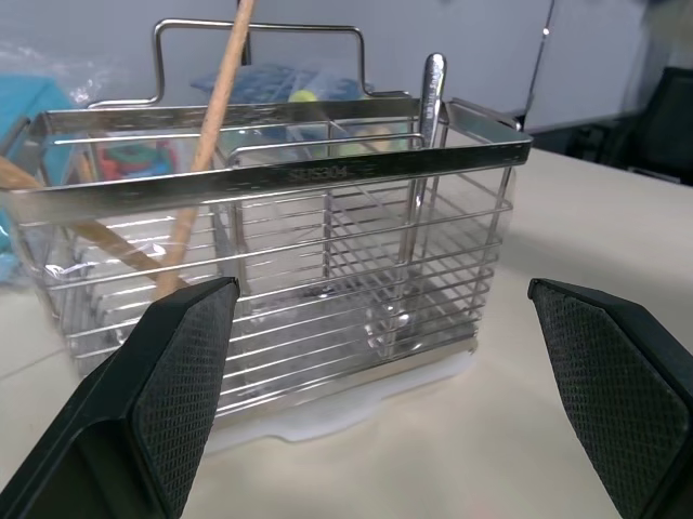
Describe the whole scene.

A shiny metal wire rack stands on a pale tabletop, holding wooden sticks and a metal utensil handle. Behind it are some blue and brightly coloured items, with a grey wall or panel in the background. Two black textured gripper fingers reach in from the lower left and right.

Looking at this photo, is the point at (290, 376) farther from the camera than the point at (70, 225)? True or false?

true

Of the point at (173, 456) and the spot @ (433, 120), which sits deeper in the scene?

Comparing how far the point at (173, 456) and the spot @ (433, 120) are from the camera, the farther is the spot @ (433, 120).

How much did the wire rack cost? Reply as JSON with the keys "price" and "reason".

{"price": null, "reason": "The photo doesn't show what it cost, so I can't tell."}

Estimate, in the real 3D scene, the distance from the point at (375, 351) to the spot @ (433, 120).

The distance separating the point at (375, 351) and the spot @ (433, 120) is roughly 5.1 in.

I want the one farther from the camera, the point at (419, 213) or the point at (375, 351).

Given the point at (419, 213) and the point at (375, 351), the farther one from the lens is the point at (375, 351).

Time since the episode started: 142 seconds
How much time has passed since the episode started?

142 seconds

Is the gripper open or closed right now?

The gripper is open, with a wide gap between its two black fingers.

